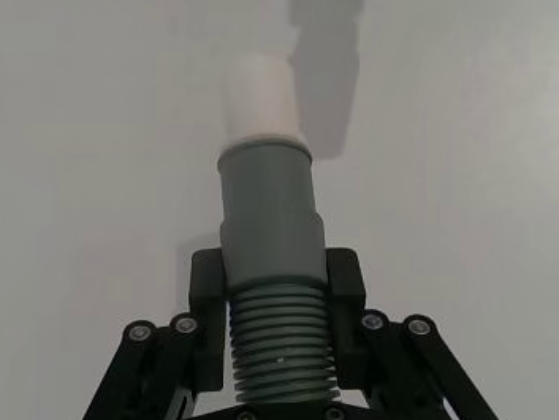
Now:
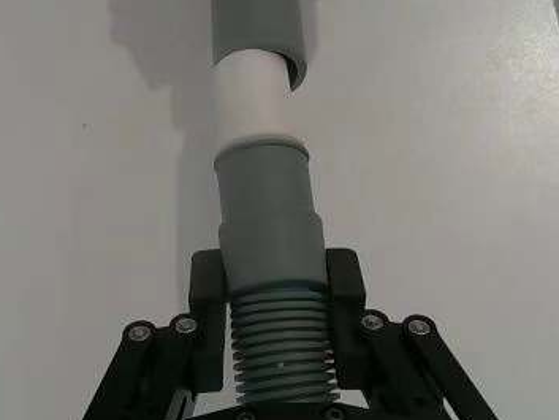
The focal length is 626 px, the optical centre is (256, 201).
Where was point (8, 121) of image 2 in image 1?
[106, 24]
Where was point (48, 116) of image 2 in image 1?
[145, 23]
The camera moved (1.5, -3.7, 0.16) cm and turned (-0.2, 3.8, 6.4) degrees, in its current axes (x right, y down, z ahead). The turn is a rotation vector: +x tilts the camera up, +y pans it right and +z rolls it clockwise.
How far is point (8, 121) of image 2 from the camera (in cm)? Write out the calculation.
Match in image 1: (106, 24)
Lens distortion: small
Without the rotation = (106, 24) rotated by (0.2, -3.8, -6.4) degrees = (42, 39)
Parallax in y = 39 − 121 = -82 px
Pixels from centre = 39 − 201 = -162 px
Depth = (focal length × move down − pixels from centre × move ahead) / parallax = (626 × (-3.7) − (-162) × 0.16) / (-82) = (-2316.2 − (-25.92)) / (-82) = -2290.28 / (-82) = 27.9 cm
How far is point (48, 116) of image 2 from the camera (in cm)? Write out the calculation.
Match in image 1: (145, 23)
Lens distortion: small
Without the rotation = (145, 23) rotated by (0.2, -3.8, -6.4) degrees = (82, 34)
Parallax in y = 34 − 116 = -82 px
Pixels from centre = 34 − 201 = -167 px
Depth = (focal length × move down − pixels from centre × move ahead) / parallax = (626 × (-3.7) − (-167) × 0.16) / (-82) = (-2316.2 − (-26.72)) / (-82) = -2289.48 / (-82) = 27.9 cm
